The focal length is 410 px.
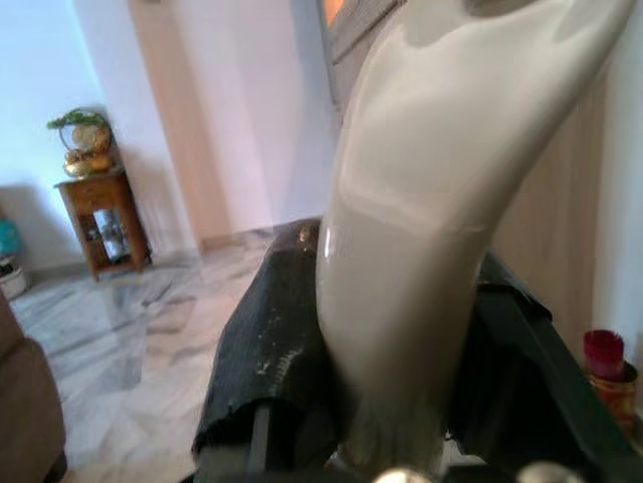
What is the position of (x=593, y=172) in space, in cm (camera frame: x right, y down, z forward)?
(65.6, -16.0, 98.6)

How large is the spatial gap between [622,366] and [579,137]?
537 millimetres

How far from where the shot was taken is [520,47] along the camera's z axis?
74 millimetres

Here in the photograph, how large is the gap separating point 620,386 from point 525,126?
1.12 metres

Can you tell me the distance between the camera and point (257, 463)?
0.298 feet

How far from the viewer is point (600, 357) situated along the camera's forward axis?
0.94m

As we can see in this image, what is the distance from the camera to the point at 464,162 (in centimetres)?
8.3

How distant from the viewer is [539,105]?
0.246ft

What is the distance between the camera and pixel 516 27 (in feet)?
0.24

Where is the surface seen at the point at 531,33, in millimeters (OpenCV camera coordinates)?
(37, -36, 72)

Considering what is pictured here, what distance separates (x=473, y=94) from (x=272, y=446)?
8.3 cm

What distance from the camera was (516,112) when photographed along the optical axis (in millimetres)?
77

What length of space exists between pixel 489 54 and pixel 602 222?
45.66 inches

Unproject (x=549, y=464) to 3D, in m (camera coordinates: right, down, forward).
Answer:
(0.049, 0.048, 0.088)

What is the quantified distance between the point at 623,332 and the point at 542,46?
1199 millimetres

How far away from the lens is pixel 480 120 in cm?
8.0

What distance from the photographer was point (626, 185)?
37.01 inches
